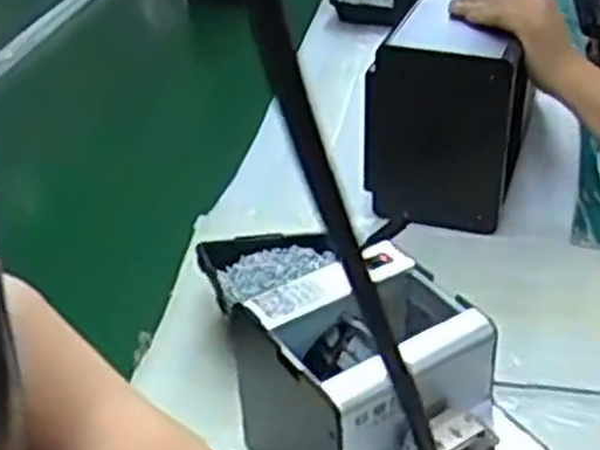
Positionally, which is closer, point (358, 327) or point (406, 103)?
point (358, 327)

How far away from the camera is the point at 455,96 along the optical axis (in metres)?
0.882

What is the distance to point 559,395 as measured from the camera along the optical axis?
715 millimetres

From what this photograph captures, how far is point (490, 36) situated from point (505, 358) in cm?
31.5

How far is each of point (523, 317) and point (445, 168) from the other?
19.8 centimetres

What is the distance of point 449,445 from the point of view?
55.0 centimetres

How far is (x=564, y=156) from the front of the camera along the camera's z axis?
0.898 meters

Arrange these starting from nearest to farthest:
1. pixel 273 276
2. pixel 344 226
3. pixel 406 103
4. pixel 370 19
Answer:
pixel 273 276, pixel 406 103, pixel 344 226, pixel 370 19

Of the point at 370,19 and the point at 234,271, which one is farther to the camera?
the point at 370,19

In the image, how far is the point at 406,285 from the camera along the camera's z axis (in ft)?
2.061

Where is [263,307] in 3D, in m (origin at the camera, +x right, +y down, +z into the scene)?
(-0.023, 0.054, 0.600)

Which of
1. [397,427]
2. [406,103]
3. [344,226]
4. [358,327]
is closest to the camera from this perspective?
[397,427]

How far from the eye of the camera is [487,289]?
0.861 metres

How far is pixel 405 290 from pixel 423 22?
37.1cm

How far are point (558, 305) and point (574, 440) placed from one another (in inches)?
7.04

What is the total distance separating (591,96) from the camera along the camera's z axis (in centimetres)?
85.3

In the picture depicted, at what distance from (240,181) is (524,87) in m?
0.351

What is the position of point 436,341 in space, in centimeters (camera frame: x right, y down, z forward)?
(8.6, 7.4, 56.8)

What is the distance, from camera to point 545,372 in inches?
28.84

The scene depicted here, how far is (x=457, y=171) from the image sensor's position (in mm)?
944

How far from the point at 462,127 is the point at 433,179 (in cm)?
7.2

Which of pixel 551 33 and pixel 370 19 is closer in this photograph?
pixel 551 33

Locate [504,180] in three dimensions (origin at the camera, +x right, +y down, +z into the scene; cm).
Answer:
(20.8, -4.5, 90.6)
